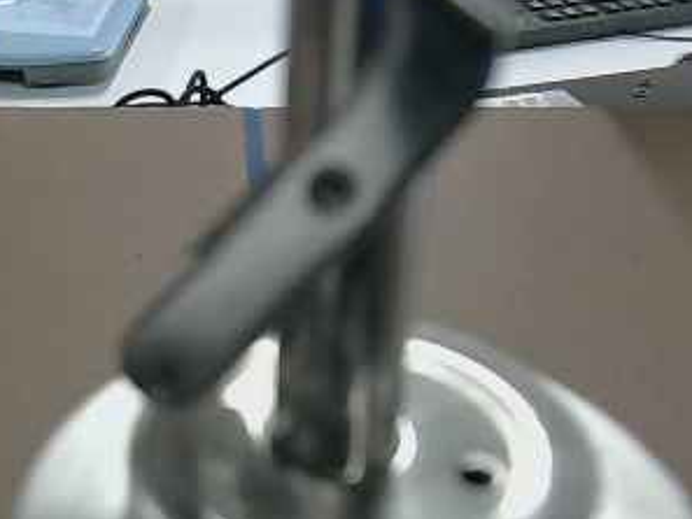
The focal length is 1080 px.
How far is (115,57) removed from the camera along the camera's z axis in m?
0.88

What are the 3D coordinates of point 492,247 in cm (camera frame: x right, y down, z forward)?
(6.9, -0.5, 52.6)

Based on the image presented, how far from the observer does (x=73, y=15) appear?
911mm

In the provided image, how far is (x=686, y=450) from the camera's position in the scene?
420 millimetres

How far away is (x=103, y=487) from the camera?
202mm

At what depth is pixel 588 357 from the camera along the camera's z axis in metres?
0.46

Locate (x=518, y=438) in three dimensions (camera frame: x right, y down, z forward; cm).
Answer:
(3.0, 3.2, 19.7)

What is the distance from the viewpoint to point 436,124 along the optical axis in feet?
0.51

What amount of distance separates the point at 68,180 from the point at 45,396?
170mm

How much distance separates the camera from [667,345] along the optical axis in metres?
0.47

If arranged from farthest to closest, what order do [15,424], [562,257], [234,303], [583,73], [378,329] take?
[583,73]
[562,257]
[15,424]
[378,329]
[234,303]

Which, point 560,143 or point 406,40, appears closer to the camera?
point 406,40

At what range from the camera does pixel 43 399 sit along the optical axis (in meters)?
0.41

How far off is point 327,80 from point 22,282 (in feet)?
1.12

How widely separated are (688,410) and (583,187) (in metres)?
0.17

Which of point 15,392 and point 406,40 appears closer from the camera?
point 406,40

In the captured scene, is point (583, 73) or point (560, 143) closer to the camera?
point (560, 143)

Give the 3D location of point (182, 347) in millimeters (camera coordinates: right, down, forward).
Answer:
(-23, 12, 147)

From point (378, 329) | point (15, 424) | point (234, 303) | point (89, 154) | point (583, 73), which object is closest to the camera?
point (234, 303)

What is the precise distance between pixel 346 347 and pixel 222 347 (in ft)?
0.10

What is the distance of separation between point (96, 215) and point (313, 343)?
36.2cm

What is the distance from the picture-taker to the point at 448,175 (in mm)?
581

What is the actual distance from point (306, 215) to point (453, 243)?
0.38 metres
